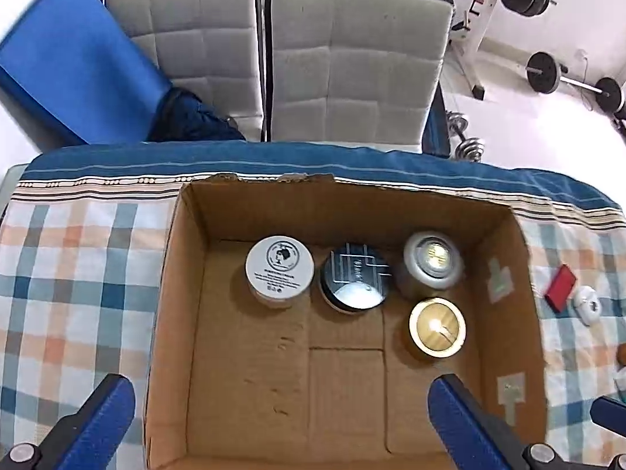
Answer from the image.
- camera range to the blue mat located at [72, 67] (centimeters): 52.4
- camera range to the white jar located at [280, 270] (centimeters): 35.3
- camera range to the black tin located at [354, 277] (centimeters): 36.5
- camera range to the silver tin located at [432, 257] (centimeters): 34.4
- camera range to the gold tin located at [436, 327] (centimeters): 34.1
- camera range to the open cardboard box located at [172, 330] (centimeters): 29.2
